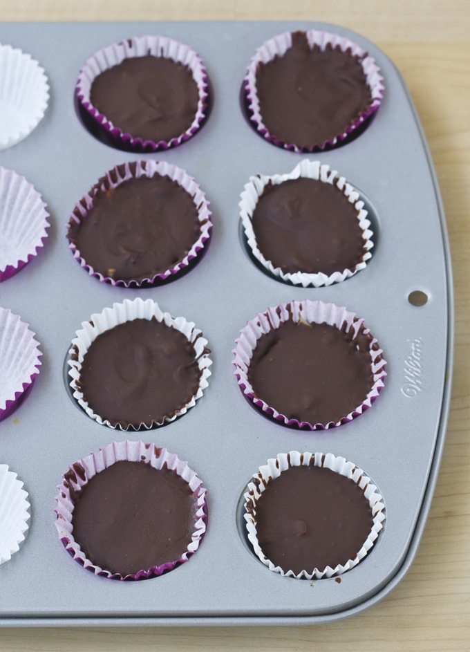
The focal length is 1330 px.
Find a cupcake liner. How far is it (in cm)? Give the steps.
Pixel: (309, 317)
Endpoints: (236, 342), (385, 364)
Span in the image = sqrt((385 - 236)^2 + (364 - 342)^2) = 151 px
Physical span: about 5.2 cm
Depth = focal length * physical span / span in the image = 1330 * 5.2 / 151 = 45.8 cm
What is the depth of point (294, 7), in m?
0.543
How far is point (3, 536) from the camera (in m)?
0.431
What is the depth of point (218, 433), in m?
0.440
